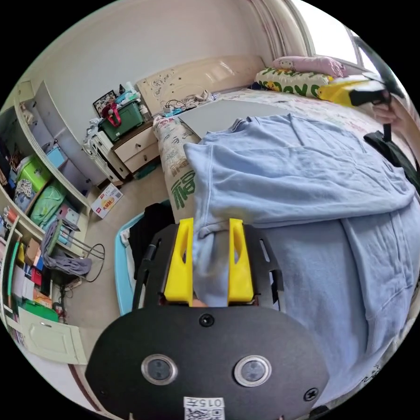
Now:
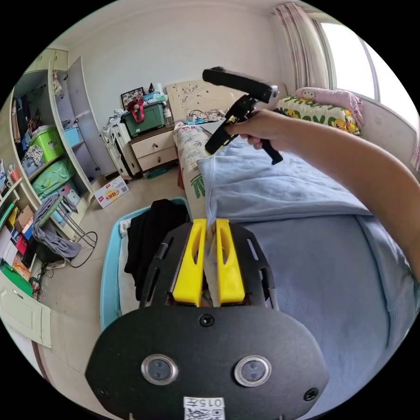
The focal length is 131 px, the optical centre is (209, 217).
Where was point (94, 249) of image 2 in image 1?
[104, 260]
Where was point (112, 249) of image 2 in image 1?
[119, 260]
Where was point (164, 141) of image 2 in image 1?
[145, 139]
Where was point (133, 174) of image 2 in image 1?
[124, 178]
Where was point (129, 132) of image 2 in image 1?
[110, 138]
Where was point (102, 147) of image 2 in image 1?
[87, 159]
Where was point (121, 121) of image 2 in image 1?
[99, 130]
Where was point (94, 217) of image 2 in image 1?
[96, 228]
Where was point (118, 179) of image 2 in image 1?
[110, 187]
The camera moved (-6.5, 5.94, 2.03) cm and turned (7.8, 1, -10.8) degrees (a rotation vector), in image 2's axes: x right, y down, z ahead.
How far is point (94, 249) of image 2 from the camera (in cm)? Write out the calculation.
Same point in image 1: (104, 260)
Lens distortion: too large to triangulate
Depth ≈ 103.0 cm
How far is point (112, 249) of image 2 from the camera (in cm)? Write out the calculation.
Same point in image 1: (119, 260)
Lens distortion: too large to triangulate
Depth ≈ 58.5 cm
